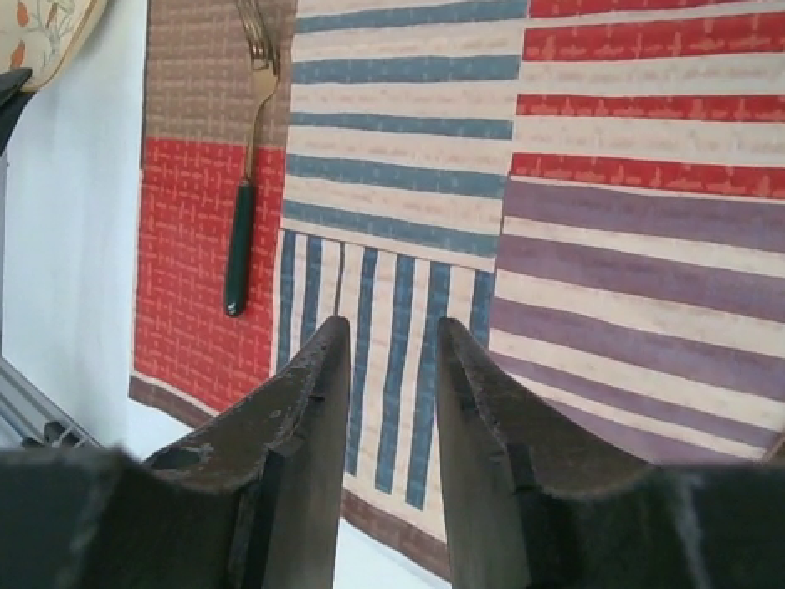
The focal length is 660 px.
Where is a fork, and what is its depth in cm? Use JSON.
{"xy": [261, 44], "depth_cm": 38.7}
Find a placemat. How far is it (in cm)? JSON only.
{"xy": [600, 112], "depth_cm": 25.8}
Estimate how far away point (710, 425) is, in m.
0.236
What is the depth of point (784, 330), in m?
0.220
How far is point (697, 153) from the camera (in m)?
0.235
